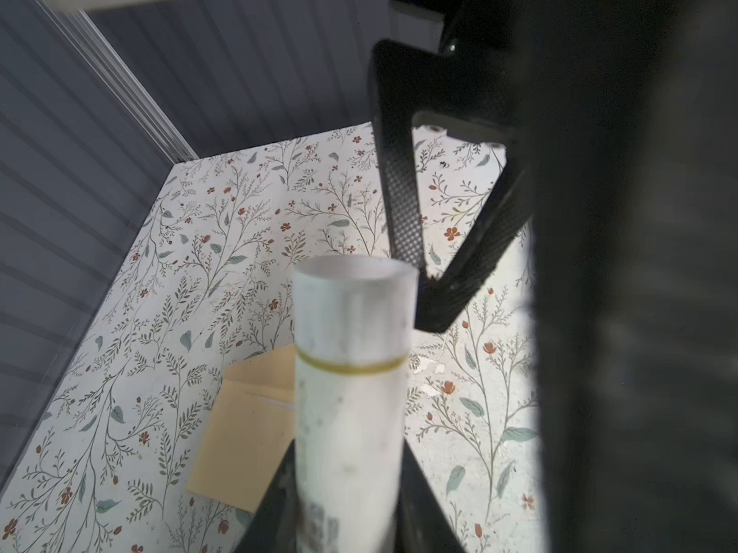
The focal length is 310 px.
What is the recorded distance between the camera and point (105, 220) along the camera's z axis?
20.99 inches

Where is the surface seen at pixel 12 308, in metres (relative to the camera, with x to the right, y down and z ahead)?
(-0.510, 0.042, 0.403)

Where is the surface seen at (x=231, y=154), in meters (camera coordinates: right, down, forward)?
(-0.284, -0.234, 0.617)

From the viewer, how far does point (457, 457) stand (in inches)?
11.26

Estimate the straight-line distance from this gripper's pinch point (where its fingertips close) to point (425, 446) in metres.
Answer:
0.232

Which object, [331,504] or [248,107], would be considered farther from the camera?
[248,107]

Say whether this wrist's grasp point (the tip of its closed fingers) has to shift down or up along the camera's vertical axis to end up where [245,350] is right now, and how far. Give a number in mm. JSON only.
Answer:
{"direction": "down", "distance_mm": 38}

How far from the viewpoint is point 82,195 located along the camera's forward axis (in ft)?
1.625

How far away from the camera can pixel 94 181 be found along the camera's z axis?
0.515 metres

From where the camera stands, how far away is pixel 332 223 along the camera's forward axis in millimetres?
461

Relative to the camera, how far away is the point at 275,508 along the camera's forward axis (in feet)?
0.217

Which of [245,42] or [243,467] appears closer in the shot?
[243,467]

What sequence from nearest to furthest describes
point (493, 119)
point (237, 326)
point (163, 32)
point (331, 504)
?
point (331, 504)
point (493, 119)
point (237, 326)
point (163, 32)

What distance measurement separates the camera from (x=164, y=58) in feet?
1.731

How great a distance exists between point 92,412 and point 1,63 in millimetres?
477

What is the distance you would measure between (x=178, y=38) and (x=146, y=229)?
1.032 feet

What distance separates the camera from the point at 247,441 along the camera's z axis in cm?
33.0

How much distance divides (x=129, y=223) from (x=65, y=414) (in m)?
0.333

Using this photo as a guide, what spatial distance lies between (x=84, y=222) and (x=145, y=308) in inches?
7.78

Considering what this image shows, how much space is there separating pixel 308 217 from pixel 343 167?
0.104 metres

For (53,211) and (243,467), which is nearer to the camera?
(243,467)

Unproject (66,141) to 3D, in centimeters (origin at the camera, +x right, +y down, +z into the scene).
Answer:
(-50.2, -21.0, 47.4)

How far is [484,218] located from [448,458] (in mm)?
255

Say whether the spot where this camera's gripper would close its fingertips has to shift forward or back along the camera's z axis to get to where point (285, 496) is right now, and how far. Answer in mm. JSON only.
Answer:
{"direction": "back", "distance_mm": 24}

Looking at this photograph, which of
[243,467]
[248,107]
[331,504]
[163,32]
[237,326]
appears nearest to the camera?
[331,504]

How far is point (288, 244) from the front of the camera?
0.460m

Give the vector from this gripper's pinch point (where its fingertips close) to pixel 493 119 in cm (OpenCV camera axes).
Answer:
(4.5, -9.4, 0.1)
